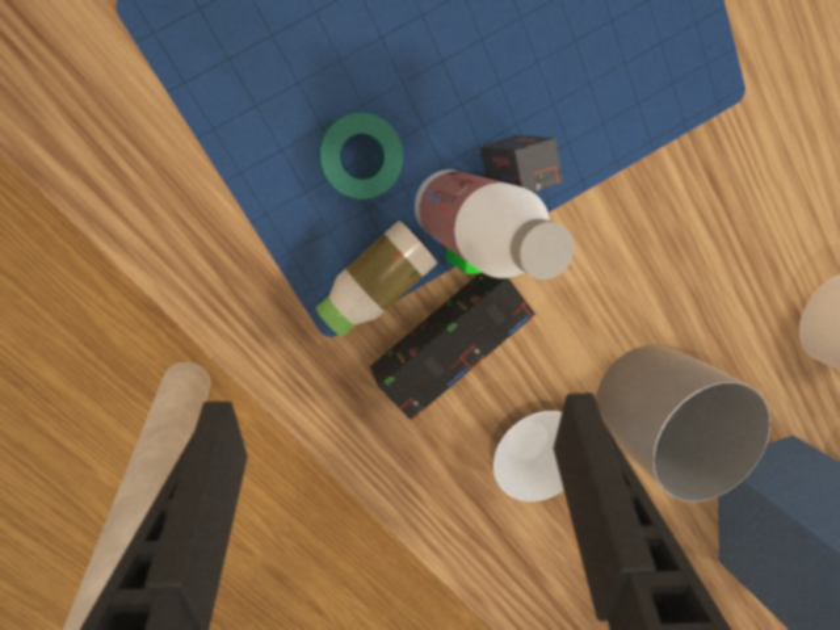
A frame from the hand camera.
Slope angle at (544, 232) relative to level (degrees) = 1
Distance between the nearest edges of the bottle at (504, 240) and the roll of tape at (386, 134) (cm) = 2.3
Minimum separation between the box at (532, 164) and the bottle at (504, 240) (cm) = 0.8
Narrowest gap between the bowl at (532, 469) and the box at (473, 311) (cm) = 7.3
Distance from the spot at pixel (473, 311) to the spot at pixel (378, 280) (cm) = 8.0
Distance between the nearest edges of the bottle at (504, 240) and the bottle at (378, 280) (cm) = 1.1
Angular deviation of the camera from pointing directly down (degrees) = 23
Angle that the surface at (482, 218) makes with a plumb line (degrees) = 22
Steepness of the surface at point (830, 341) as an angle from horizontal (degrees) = 90
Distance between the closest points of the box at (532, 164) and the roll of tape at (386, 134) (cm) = 6.4
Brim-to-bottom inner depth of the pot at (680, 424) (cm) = 9.4
